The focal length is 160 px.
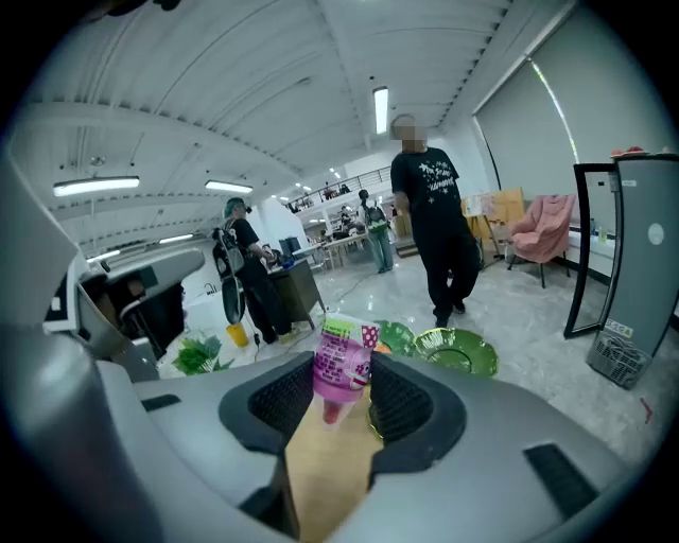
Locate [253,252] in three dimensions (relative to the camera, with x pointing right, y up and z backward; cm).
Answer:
(-85.5, 19.2, -141.8)

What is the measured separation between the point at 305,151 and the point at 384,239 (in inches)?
99.20

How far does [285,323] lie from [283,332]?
0.323 ft

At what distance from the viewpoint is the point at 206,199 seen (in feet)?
9.863

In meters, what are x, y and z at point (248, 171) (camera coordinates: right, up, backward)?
(-1.990, 2.174, -2.798)

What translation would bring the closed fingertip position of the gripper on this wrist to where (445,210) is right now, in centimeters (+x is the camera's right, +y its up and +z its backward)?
(63.8, 43.5, -73.9)

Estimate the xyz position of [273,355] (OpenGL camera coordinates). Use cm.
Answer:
(-69.4, -83.9, -143.7)

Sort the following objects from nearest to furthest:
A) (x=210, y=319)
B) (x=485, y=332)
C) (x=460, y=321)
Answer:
(x=485, y=332), (x=460, y=321), (x=210, y=319)

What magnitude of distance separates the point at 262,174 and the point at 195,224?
2869mm

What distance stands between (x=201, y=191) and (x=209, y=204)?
784mm

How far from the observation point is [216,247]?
1.259 m

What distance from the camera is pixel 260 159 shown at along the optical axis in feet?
8.069

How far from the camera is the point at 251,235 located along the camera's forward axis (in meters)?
1.392

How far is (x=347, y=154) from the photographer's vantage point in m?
3.385

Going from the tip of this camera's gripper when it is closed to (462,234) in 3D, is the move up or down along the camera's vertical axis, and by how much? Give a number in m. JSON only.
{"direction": "up", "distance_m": 0.307}

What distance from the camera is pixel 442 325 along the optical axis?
3.825 feet

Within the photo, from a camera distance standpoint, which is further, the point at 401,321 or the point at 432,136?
the point at 432,136

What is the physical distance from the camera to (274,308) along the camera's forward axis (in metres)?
1.556

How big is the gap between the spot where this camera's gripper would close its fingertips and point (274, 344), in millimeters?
1867

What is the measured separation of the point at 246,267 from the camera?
1377 millimetres

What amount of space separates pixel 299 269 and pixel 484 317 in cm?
184.6

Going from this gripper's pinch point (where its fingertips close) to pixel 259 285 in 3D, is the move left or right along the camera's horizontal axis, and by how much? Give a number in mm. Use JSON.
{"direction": "left", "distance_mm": 802}

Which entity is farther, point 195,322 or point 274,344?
point 195,322

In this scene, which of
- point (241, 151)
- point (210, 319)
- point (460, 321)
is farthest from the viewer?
point (210, 319)

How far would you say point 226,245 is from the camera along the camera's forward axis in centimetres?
125.2

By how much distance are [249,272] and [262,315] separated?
1.725ft

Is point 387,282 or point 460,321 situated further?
point 387,282
